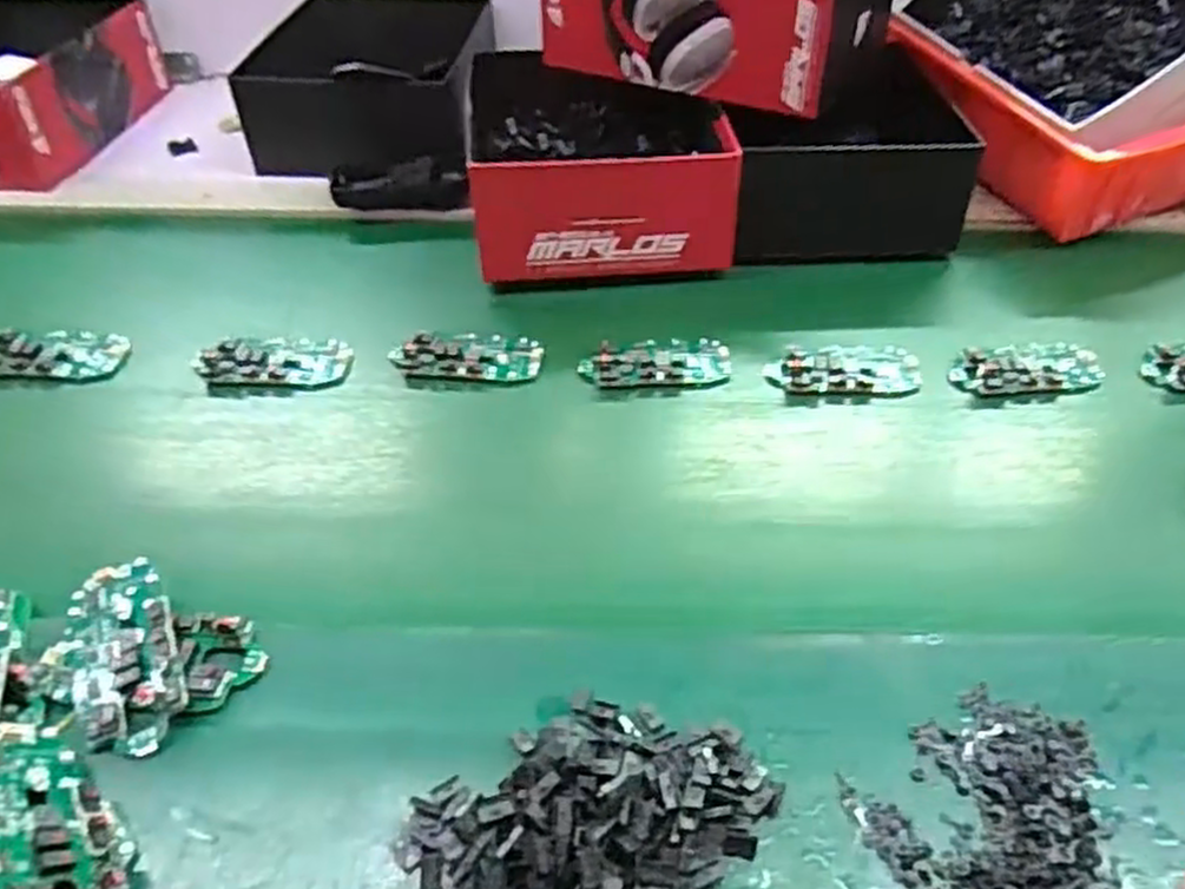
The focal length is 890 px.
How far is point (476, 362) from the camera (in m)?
0.59
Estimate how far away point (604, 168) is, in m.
0.66
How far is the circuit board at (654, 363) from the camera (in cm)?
59.0
